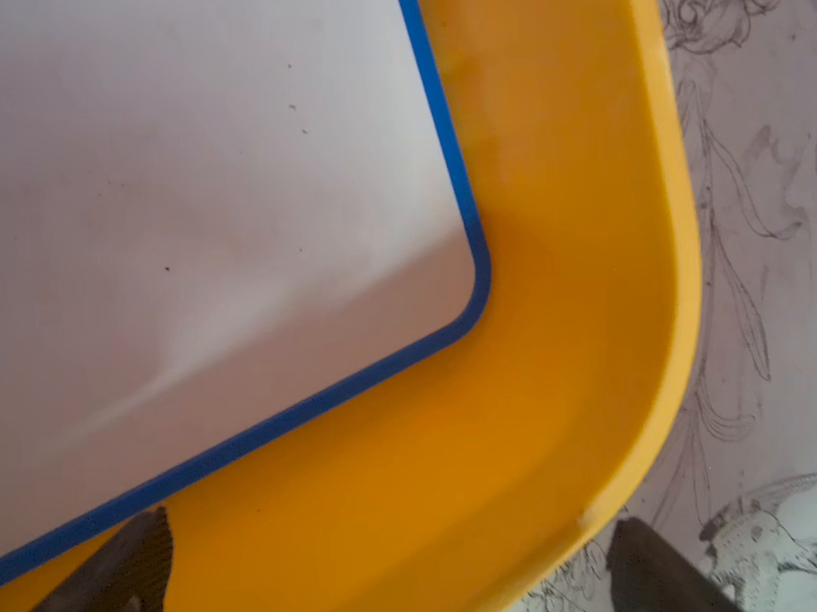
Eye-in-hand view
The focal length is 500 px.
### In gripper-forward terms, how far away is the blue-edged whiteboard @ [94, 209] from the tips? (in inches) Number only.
2.2

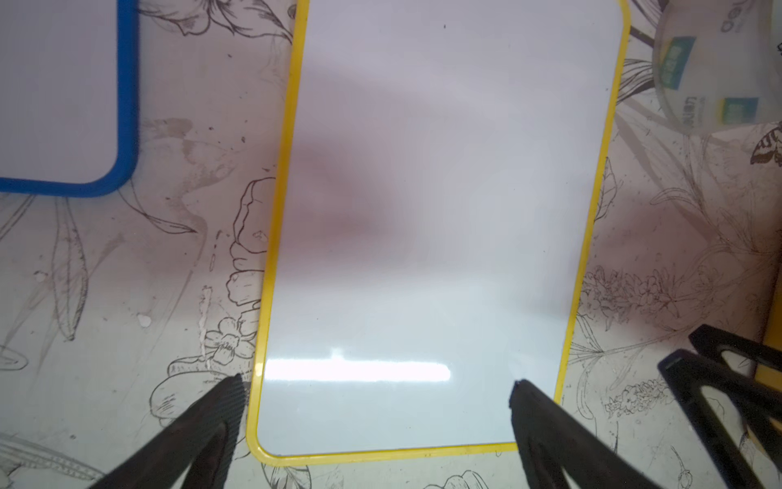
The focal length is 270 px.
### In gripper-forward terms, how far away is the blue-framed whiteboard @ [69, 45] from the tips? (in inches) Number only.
3.1

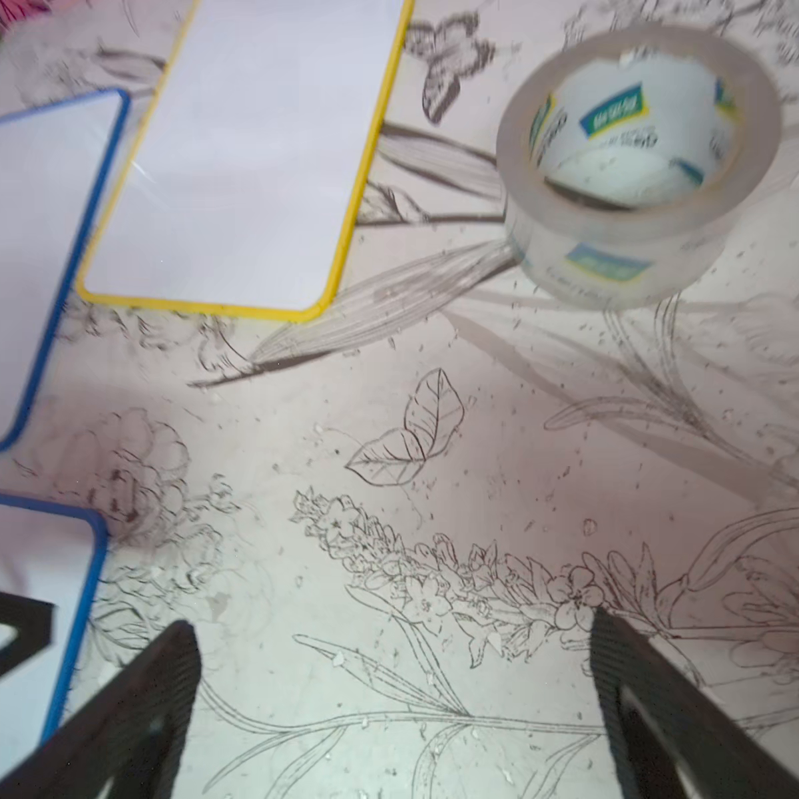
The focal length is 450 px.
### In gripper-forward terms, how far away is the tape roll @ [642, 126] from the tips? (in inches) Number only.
7.4

